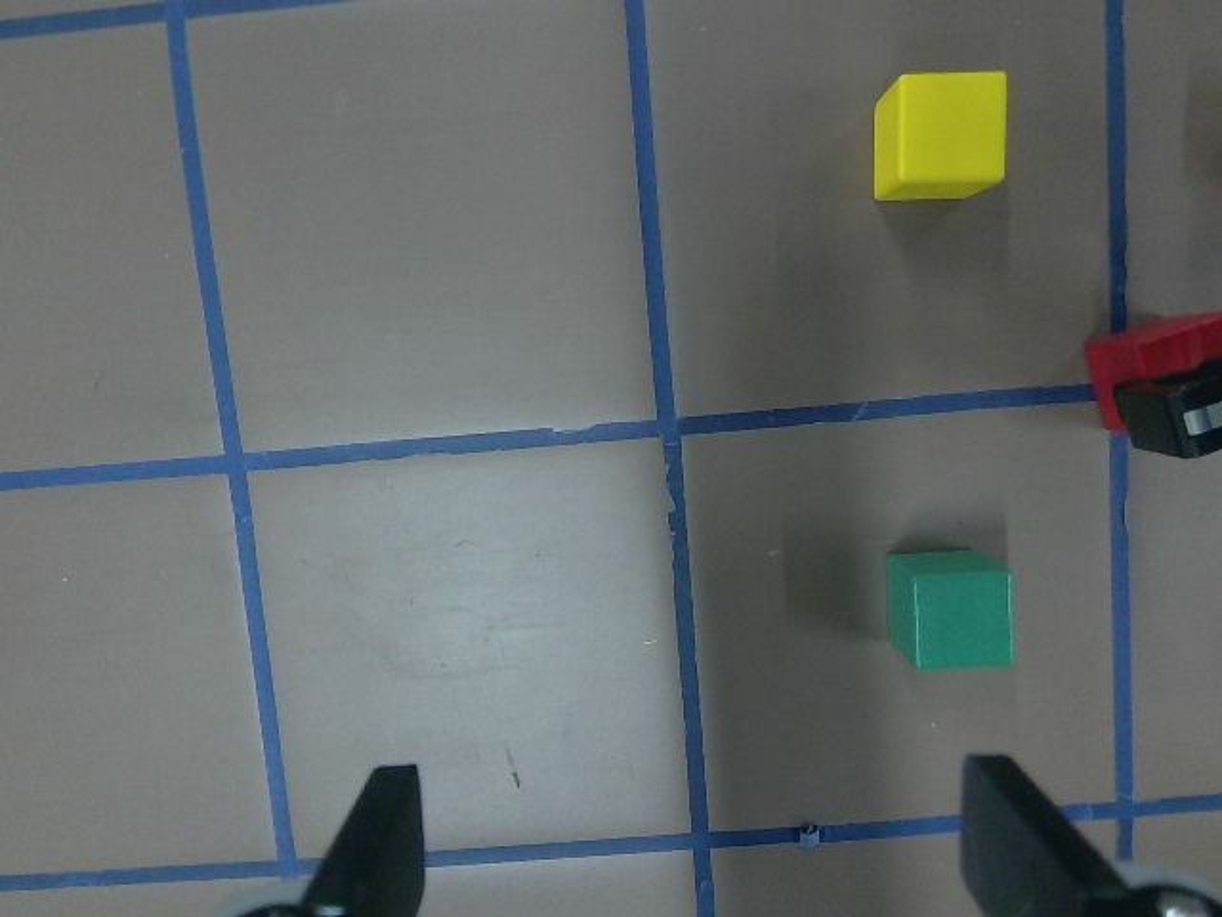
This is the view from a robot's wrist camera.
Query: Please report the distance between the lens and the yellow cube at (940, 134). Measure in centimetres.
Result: 41.4 centimetres or so.
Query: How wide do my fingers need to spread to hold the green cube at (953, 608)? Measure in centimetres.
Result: I'd estimate 6.3 centimetres.
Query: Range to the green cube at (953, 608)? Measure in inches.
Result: 17.5 inches.
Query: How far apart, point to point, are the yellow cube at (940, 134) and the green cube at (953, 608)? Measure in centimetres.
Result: About 23.0 centimetres, straight-line.
